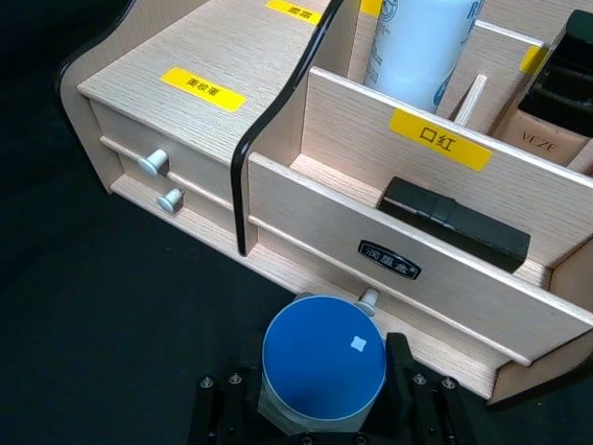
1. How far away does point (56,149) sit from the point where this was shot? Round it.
~30 cm
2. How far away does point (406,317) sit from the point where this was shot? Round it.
~23 cm
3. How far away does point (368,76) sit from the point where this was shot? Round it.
~22 cm
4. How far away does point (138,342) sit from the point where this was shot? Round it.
~23 cm
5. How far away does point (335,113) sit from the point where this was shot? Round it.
~22 cm
